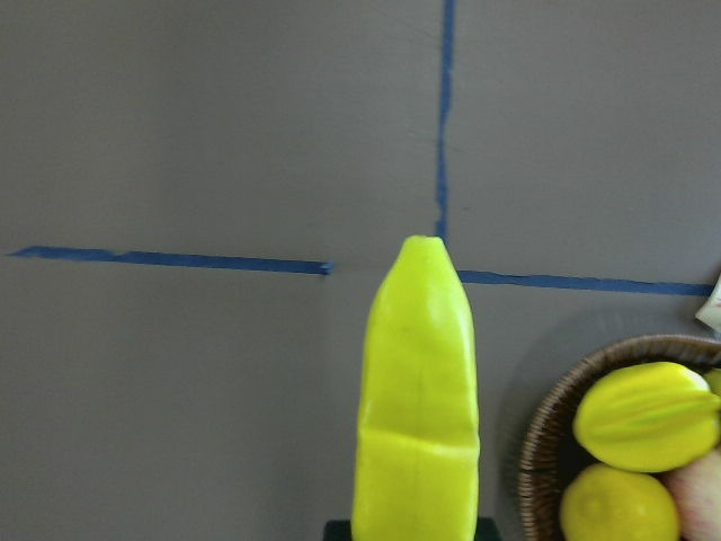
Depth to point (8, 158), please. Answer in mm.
433 mm.
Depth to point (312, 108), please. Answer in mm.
442 mm.
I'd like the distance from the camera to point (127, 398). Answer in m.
0.419 m.
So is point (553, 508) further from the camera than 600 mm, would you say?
No.
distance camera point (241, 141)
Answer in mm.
438 mm.
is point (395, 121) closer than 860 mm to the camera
Yes.
